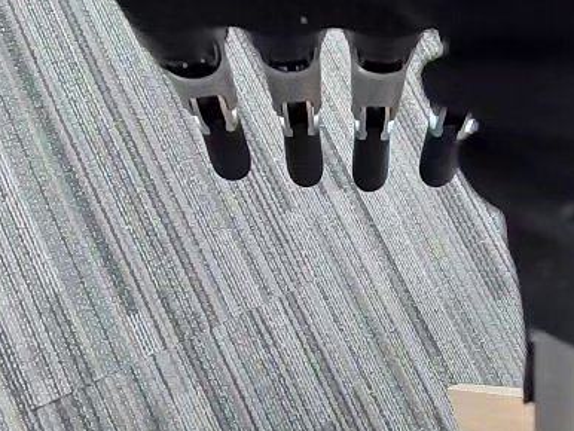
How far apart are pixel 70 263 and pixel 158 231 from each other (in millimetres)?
93

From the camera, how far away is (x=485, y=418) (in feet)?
1.241

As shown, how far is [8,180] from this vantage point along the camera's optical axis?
0.540 meters

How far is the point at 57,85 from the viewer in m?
0.578

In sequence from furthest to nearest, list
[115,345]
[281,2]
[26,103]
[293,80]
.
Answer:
[26,103] > [115,345] > [293,80] > [281,2]

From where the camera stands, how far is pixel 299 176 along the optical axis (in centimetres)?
19.0

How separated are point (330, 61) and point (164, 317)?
39.0cm

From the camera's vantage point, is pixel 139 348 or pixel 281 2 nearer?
pixel 281 2

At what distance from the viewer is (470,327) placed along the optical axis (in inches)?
20.87

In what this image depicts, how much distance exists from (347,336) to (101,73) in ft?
1.379

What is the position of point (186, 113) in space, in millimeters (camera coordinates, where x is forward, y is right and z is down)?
(583, -116, -119)

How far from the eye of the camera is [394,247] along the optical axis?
1.823 ft

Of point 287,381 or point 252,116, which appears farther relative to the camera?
point 252,116

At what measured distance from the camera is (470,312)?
0.537m

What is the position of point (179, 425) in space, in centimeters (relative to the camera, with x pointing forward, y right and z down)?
(47.4, -11.1, 22.0)

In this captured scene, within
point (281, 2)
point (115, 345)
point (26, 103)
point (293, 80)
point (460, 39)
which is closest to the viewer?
point (460, 39)

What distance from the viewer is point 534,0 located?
0.040 metres

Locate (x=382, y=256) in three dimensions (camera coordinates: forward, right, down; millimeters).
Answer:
(550, 120, 51)

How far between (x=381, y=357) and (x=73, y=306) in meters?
0.337

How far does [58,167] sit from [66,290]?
0.452 ft

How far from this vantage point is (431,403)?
1.630 ft

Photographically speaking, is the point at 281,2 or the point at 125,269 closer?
the point at 281,2

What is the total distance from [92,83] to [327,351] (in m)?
0.412
